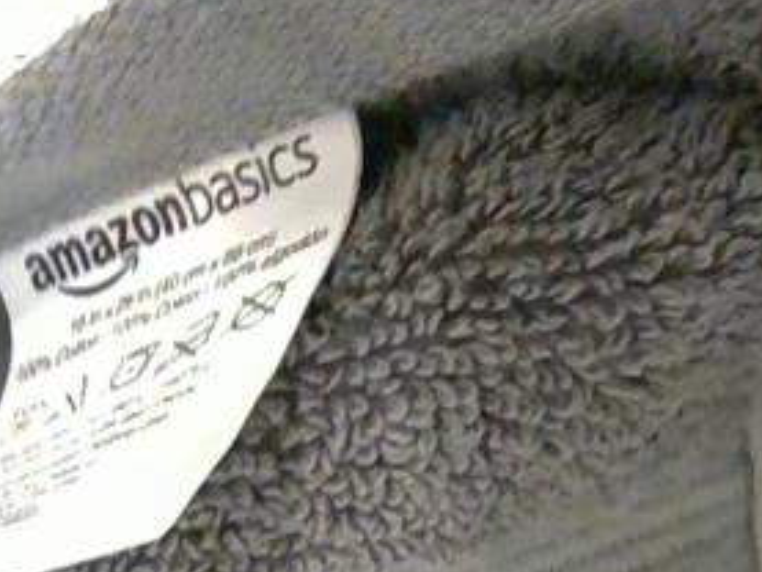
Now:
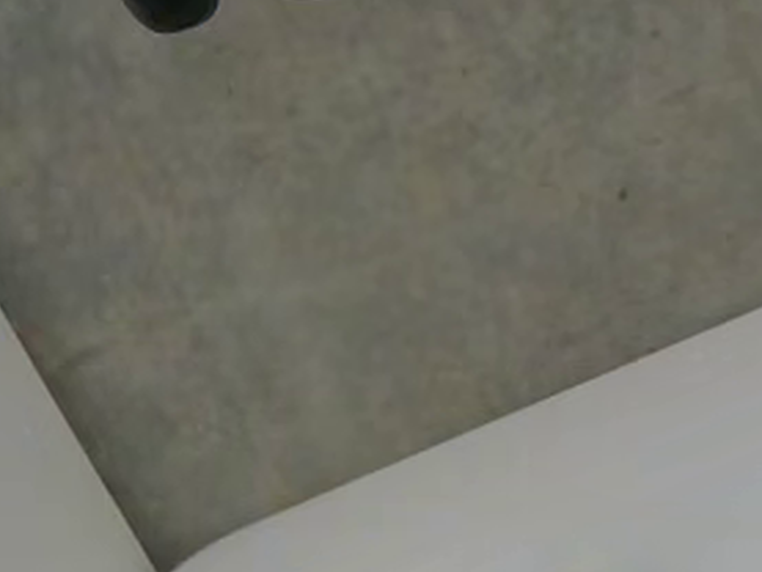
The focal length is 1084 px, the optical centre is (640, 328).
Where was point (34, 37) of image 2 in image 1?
out of view
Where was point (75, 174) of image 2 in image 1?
out of view
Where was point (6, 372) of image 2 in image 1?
out of view
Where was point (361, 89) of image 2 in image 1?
out of view
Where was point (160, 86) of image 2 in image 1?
out of view
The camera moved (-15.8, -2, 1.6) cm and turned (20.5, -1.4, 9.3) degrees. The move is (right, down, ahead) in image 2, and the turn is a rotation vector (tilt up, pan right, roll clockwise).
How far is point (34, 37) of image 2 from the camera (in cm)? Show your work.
Same point in image 1: out of view, so can't triangulate
Estimated depth ≈ 59.8 cm
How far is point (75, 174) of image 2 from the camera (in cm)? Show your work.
Same point in image 1: out of view, so can't triangulate
Estimated depth ≈ 61.6 cm
